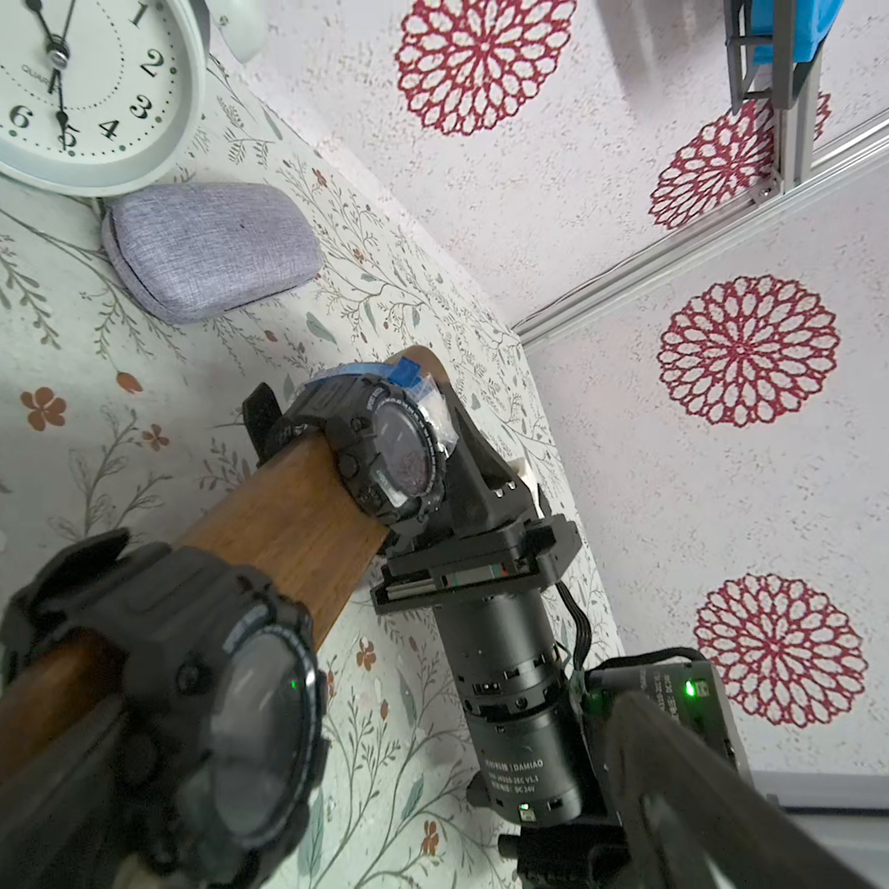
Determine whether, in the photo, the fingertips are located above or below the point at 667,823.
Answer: above
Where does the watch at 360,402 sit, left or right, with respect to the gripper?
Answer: left
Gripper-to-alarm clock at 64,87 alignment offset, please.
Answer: left by 11.9 cm; up by 11.4 cm
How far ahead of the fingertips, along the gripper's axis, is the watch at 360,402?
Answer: around 10.3 cm
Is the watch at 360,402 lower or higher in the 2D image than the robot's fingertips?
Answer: higher
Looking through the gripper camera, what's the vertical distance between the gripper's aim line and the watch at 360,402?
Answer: up by 1.8 cm
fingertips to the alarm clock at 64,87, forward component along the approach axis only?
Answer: around 15.7 cm
